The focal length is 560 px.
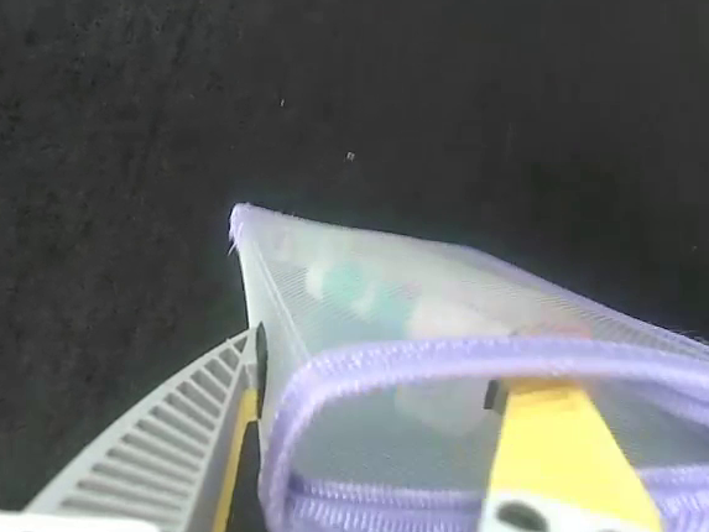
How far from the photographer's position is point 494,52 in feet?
1.03

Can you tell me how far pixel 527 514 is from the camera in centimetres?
7.8

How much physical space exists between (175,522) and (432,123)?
26.7cm

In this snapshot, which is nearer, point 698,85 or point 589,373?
point 589,373

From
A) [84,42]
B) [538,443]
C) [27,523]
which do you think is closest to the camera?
[27,523]

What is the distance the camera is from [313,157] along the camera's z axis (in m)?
0.30

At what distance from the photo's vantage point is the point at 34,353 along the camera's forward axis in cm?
27.2

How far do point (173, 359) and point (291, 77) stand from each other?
0.523 feet

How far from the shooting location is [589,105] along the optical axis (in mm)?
327

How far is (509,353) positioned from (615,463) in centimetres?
2.8

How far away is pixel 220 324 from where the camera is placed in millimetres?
290

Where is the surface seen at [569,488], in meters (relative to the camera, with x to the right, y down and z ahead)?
(0.030, 0.031, 0.082)

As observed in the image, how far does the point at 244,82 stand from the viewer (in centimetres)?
28.9

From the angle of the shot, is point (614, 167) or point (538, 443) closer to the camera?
point (538, 443)

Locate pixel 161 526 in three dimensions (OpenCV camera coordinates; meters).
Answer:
(-0.026, 0.036, 0.077)

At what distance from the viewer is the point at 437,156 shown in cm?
31.0

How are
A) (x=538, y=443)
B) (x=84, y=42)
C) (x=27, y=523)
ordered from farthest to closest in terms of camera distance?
(x=84, y=42)
(x=538, y=443)
(x=27, y=523)

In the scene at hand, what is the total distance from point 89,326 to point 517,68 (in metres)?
0.27

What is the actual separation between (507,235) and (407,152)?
0.07 m

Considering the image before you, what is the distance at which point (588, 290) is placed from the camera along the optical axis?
1.081ft

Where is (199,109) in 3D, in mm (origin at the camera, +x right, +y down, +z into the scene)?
(-80, -81, 285)

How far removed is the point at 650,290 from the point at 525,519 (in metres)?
0.30
